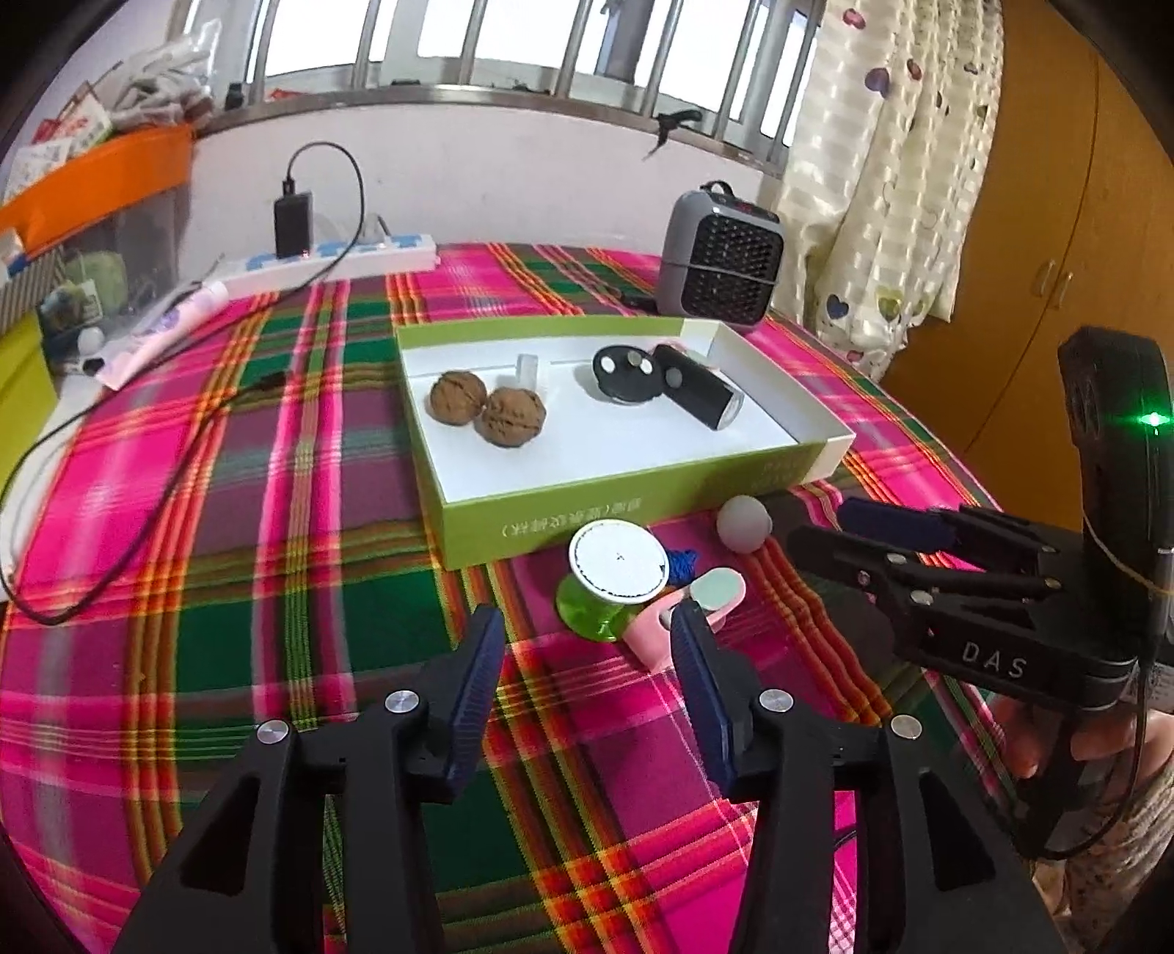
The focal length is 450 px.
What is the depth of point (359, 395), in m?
0.231
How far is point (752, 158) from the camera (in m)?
0.585
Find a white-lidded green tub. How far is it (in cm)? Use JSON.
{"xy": [613, 580], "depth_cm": 14.1}
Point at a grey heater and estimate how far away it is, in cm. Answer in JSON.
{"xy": [719, 254], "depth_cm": 33.7}
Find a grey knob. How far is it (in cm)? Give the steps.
Pixel: (742, 522)
Edge pixels: (723, 545), (763, 505)
Size in the image = √((763 - 723)² + (545 - 505)²) = 57 px
Real size ≈ 2.5 cm
Depth = focal length · real size / size in the image = 450 · 2.5 / 57 = 19.7 cm
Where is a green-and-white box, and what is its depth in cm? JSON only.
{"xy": [631, 507], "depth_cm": 18.4}
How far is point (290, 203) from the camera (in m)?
0.295
